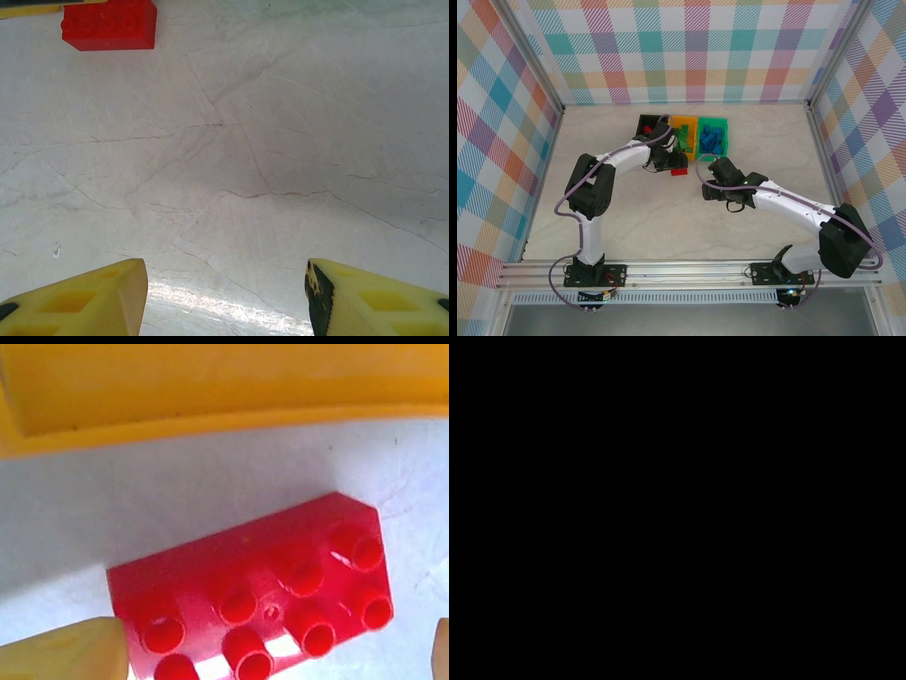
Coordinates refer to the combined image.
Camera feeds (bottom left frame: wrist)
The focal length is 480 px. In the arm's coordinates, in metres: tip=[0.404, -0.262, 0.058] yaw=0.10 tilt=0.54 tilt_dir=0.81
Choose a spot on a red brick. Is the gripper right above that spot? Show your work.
Red brick: at (258, 615)
Spot straight below the gripper: (255, 617)
Error right in the image ≈ 0.003 m
Error up in the image ≈ -0.001 m
Image right, in the arm's axes = (cos(yaw), sin(yaw)) = (cos(0.10), sin(0.10)) = (0.995, 0.100)
Image up, in the arm's axes = (-sin(yaw), cos(yaw)) = (-0.100, 0.995)
Move = error right · image right + error up · image up = 0.003 · (0.995, 0.100) + (-0.001) · (-0.100, 0.995) = (0.003, -0.001) m
New position = tip + move = (0.404, -0.262) + (0.003, -0.001) = (0.407, -0.263) m
Distance to move = √(0.003² + (-0.001)²) = 0.003 m
Lined up (within 0.02 m)? 0.003 < 0.02, so yes
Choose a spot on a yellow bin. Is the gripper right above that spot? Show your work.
Yellow bin: at (258, 377)
Spot straight below the gripper: (255, 617)
Error right in the image ≈ -0.006 m
Error up in the image ≈ 0.051 m
Image right, in the arm's axes = (cos(yaw), sin(yaw)) = (cos(0.10), sin(0.10)) = (0.995, 0.100)
Image up, in the arm's axes = (-sin(yaw), cos(yaw)) = (-0.100, 0.995)
Move = error right · image right + error up · image up = -0.006 · (0.995, 0.100) + 0.051 · (-0.100, 0.995) = (-0.011, 0.050) m
New position = tip + move = (0.404, -0.262) + (-0.011, 0.050) = (0.393, -0.212) m
Distance to move = √((-0.011)² + 0.050²) = 0.051 m
Lined up (within 0.02 m)? 0.051 ≥ 0.02, so no
